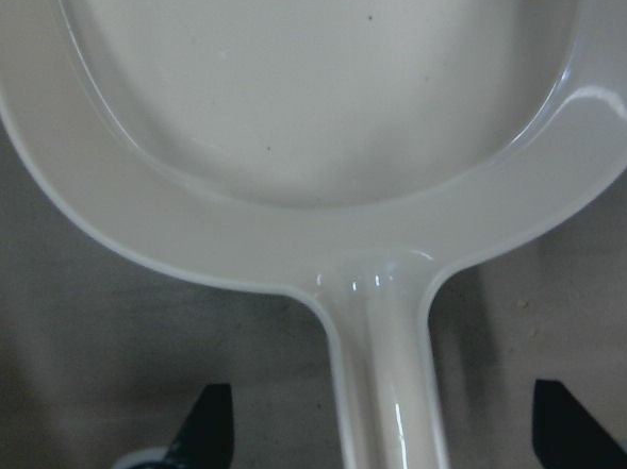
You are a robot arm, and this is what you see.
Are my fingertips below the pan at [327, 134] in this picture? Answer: Yes.
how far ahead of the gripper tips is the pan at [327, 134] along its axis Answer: 51 millimetres.
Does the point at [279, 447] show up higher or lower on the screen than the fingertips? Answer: Lower.
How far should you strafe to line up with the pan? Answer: Left: 18 millimetres.
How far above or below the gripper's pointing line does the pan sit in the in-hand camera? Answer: Up: 85 millimetres.
